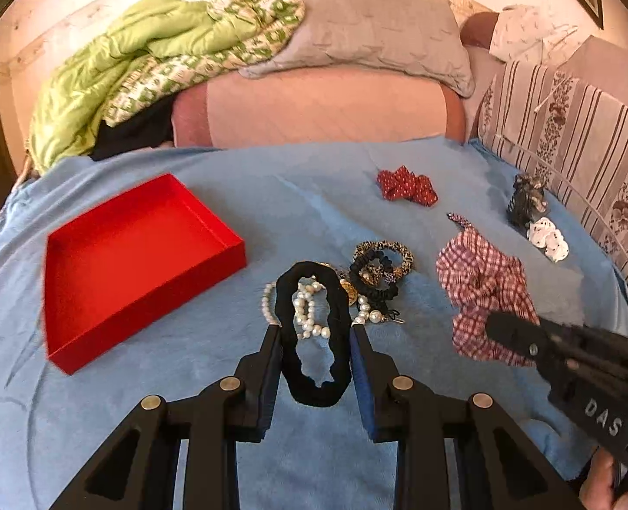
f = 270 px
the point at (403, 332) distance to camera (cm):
22.5
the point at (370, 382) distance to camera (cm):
7.9
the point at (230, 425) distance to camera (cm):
6.4
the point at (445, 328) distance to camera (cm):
22.7
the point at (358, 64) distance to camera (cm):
54.8
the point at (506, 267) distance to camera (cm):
13.8
